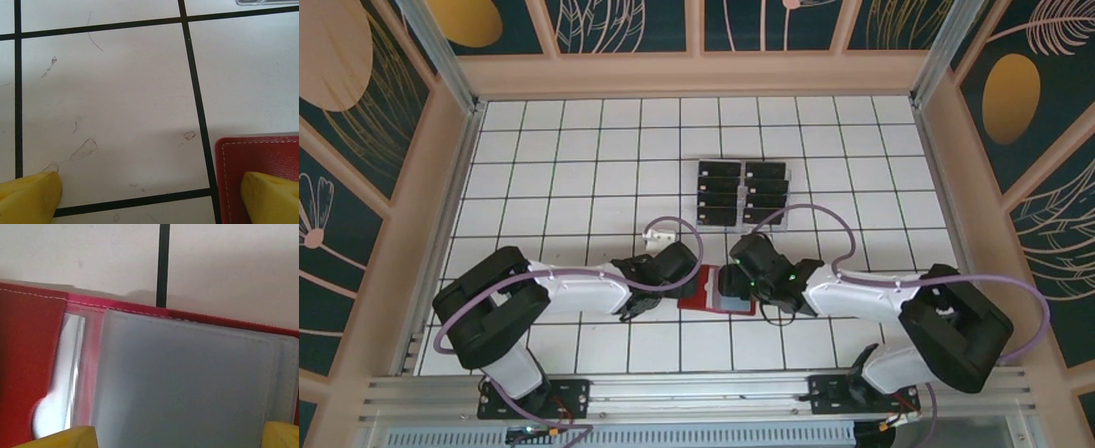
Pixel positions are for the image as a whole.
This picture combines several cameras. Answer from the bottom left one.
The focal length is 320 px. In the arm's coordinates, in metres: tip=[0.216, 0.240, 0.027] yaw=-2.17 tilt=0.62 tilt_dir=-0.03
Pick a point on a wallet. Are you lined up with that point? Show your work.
Wallet: pixel (11, 337)
Going straight down, the gripper lands at: (182, 438)
Offset right in the image: about -0.078 m
Offset up in the image: about 0.031 m
Image right, in the arm's axes = (cos(yaw), sin(yaw)) = (cos(-2.17), sin(-2.17)) = (-0.564, -0.826)
Image up, in the arm's axes = (-sin(yaw), cos(yaw)) = (0.826, -0.564)
Move = offset right * image right + offset up * image up = -0.078 * (-0.564, -0.826) + 0.031 * (0.826, -0.564) = (0.070, 0.047) m
Goal = tip + move = (0.216, 0.240) + (0.070, 0.047) = (0.286, 0.287) m
Length of the move = sqrt(0.070^2 + 0.047^2) = 0.084 m
Lined up (within 0.02 m)? 0.084 >= 0.02, so no
